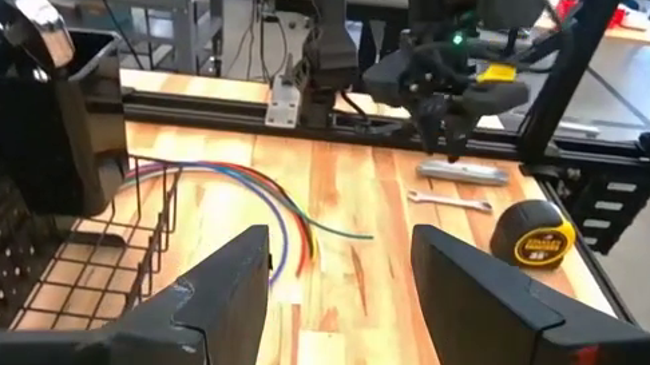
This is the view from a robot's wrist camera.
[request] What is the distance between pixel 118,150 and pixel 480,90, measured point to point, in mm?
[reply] ~333 mm.
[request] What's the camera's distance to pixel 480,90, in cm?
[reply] ~39.5 cm.
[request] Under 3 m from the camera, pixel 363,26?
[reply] Yes.
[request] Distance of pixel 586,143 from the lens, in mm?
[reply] ~768 mm.
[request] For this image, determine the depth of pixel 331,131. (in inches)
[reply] ~28.3 in.
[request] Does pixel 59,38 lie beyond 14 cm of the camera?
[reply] Yes.
